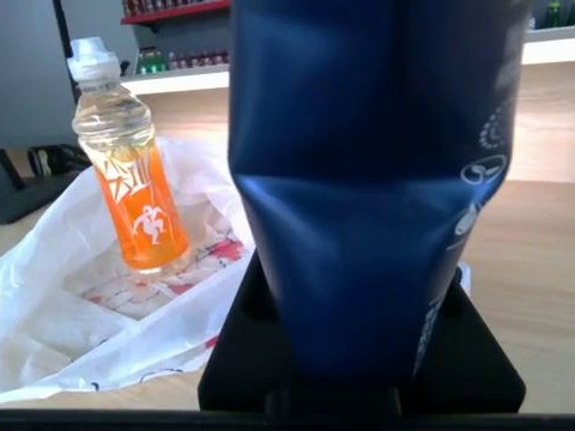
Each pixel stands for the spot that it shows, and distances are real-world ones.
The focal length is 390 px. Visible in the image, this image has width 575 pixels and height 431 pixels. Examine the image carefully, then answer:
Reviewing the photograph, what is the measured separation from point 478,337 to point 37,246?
1.388 feet

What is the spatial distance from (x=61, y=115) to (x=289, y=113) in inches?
26.87

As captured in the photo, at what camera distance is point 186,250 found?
437 mm

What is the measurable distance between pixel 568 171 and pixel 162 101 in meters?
0.611

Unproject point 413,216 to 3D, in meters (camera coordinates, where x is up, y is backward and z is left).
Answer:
(0.000, -0.048, -0.016)

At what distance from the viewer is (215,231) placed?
0.483 metres

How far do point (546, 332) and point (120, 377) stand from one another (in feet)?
1.016

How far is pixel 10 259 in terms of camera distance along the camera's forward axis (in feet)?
1.247

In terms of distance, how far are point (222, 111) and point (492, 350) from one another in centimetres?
61.1

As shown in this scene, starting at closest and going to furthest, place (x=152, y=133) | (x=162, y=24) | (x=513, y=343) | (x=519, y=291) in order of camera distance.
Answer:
(x=513, y=343) < (x=519, y=291) < (x=152, y=133) < (x=162, y=24)

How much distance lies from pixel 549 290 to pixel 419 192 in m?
0.346

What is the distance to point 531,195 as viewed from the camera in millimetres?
462

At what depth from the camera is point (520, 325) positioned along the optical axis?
289mm

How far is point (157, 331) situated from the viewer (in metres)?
0.300

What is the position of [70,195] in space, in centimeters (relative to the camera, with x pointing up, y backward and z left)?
(2.1, -42.4, 22.7)

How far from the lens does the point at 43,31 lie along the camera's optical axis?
59.3cm

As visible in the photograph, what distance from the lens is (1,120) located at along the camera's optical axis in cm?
65.9

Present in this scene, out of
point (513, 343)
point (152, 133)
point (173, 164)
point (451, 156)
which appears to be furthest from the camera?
point (173, 164)

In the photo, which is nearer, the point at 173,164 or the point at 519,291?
the point at 519,291

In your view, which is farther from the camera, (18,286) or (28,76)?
(28,76)

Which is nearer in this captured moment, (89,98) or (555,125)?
(89,98)

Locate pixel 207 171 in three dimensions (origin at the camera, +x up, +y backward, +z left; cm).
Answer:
(5.5, -49.7, 9.8)

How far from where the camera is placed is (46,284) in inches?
15.34
